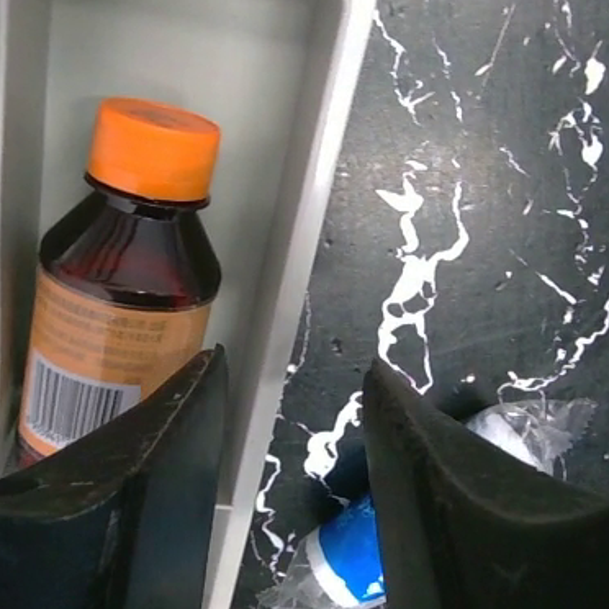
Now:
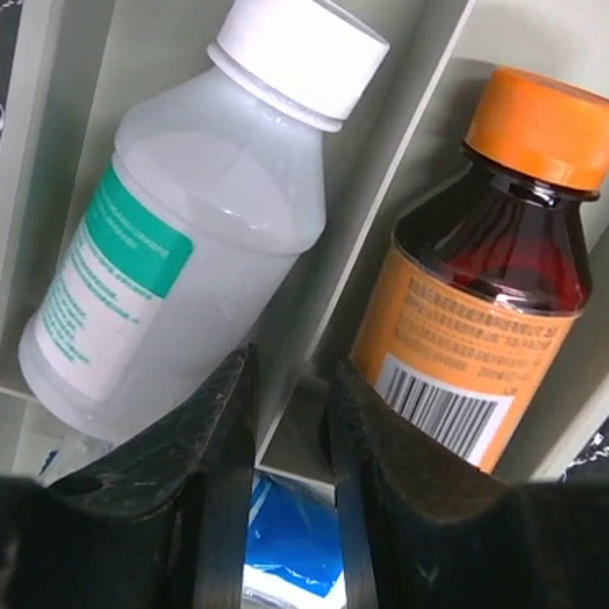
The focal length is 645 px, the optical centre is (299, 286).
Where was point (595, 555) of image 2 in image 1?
on the gripper
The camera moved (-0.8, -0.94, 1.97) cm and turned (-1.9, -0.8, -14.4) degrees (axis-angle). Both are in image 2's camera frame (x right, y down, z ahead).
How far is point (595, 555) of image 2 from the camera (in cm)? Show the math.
Same point in image 1: it moves with the camera, so can't triangulate
Estimated depth ≈ 3.1 cm
